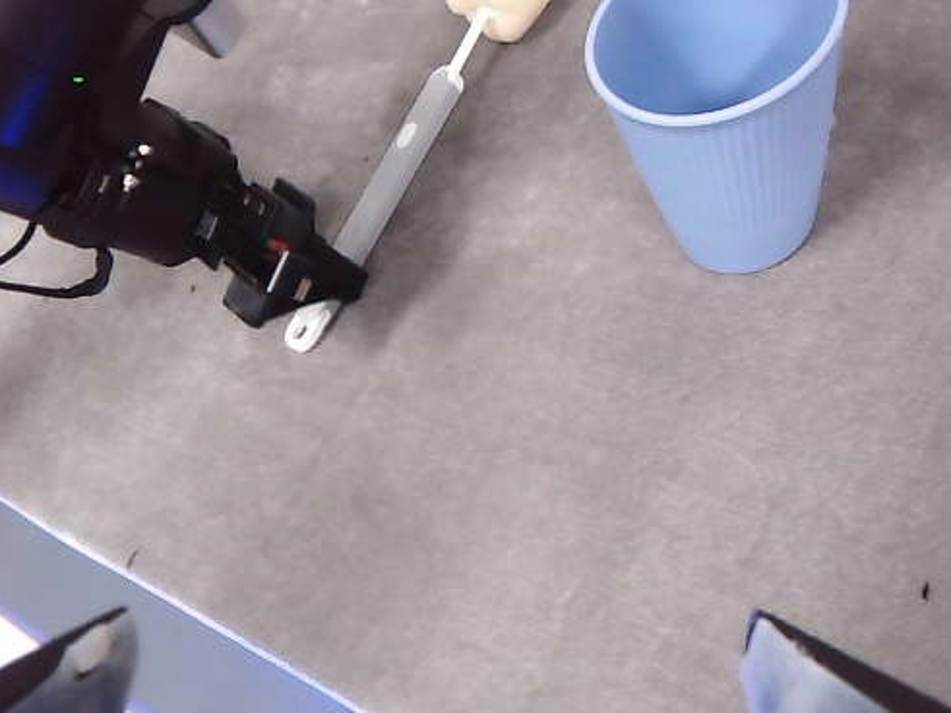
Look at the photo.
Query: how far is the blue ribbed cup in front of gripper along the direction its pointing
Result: About 0.256 m
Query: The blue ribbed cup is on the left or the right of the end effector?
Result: Right
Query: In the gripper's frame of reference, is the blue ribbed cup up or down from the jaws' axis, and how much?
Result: Up by 0.085 m
